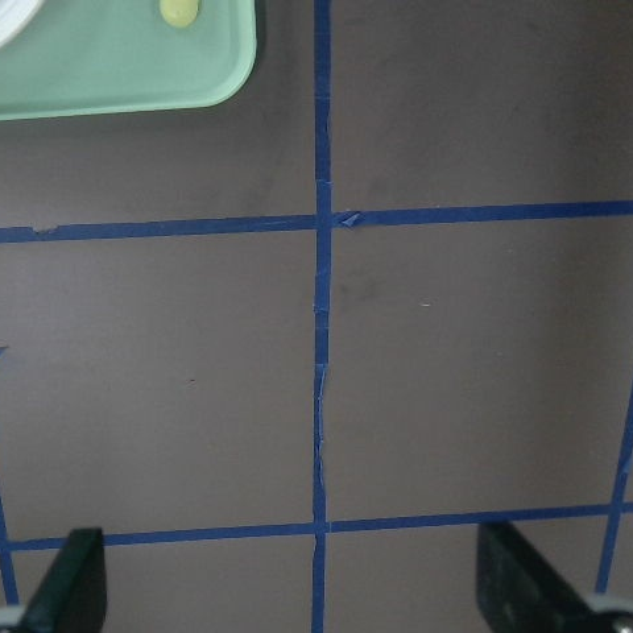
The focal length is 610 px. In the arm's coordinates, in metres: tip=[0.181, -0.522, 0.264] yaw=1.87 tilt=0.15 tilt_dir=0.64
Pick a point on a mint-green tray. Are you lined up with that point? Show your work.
Mint-green tray: pixel (90, 56)
Going straight down, the gripper lands at: (241, 309)
Offset right in the picture ≈ -0.086 m
Offset up in the picture ≈ 0.163 m
Picture right, in the arm's axes = (cos(yaw), sin(yaw)) = (cos(1.87), sin(1.87)) = (-0.295, 0.956)
Picture up, in the arm's axes = (-sin(yaw), cos(yaw)) = (-0.956, -0.295)
Move = offset right × picture right + offset up × picture up = -0.086 × (-0.295, 0.956) + 0.163 × (-0.956, -0.295) = (-0.130, -0.130) m
Goal = tip + move = (0.181, -0.522) + (-0.130, -0.130) = (0.051, -0.652) m
Length of the move = √((-0.130)² + (-0.130)²) = 0.184 m
Lined up (within 0.02 m)? 0.184 ≥ 0.02, so no
